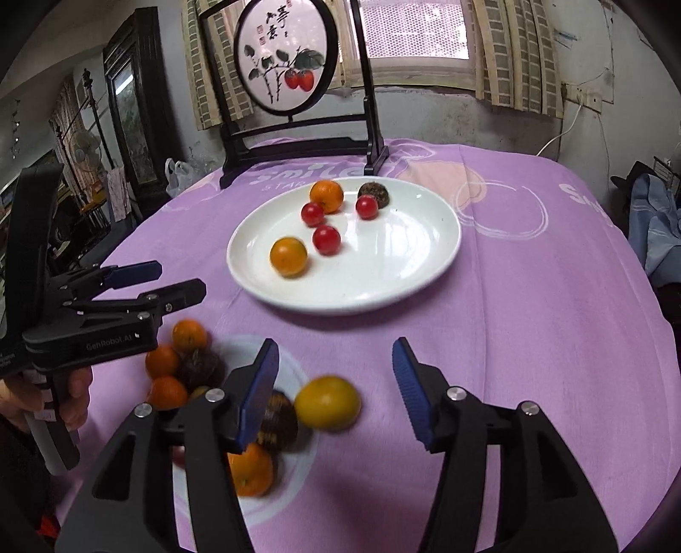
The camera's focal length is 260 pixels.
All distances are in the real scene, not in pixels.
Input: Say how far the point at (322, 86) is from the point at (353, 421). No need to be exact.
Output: About 46 cm.
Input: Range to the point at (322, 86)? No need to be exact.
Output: About 35 cm.
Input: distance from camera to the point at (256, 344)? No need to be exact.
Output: About 21 cm.
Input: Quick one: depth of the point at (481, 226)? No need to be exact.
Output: About 27 cm.
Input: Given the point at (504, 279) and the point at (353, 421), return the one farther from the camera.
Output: The point at (504, 279).
